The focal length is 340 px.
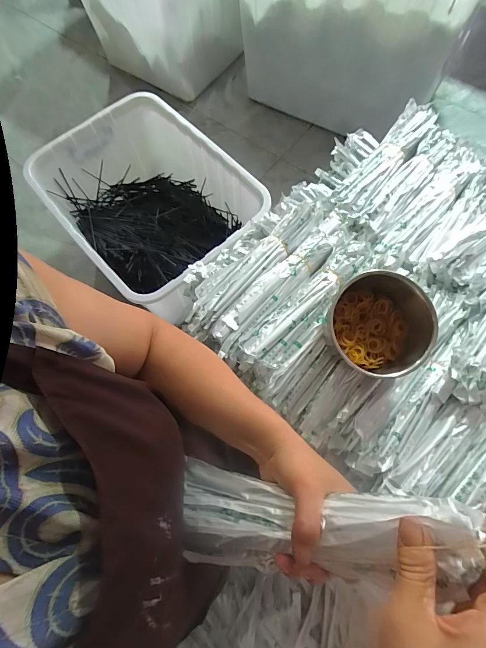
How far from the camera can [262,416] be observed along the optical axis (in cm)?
31.7

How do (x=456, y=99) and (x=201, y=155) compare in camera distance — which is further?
(x=456, y=99)

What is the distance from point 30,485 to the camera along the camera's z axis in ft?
0.59

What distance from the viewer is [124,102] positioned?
3.766 feet

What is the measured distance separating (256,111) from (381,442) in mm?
1900

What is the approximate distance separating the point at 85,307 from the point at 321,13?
158.5 cm

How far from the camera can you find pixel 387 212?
0.56m

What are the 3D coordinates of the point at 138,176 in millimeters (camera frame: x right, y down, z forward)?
(-429, -606, 1394)

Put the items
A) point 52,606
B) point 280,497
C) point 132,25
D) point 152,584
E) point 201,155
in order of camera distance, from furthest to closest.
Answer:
1. point 132,25
2. point 201,155
3. point 280,497
4. point 152,584
5. point 52,606

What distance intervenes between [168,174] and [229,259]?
38.98 inches

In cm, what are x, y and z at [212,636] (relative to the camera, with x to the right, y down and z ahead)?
(-7.6, 77.3, 83.7)

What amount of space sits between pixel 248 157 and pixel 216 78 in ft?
1.97

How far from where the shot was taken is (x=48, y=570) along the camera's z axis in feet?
0.58

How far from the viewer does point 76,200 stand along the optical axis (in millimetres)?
1252

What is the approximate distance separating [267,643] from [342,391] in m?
0.76

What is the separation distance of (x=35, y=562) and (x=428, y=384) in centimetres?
47.2

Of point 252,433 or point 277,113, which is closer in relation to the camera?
point 252,433

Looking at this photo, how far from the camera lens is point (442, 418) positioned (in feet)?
1.52

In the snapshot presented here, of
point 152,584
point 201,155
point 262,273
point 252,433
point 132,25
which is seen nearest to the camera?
point 152,584

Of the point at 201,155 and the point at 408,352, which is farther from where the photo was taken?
the point at 201,155

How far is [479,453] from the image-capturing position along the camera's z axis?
0.44 m

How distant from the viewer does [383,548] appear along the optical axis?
21.2 centimetres

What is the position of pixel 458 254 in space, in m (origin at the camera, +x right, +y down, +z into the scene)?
(0.321, -0.104, 0.505)
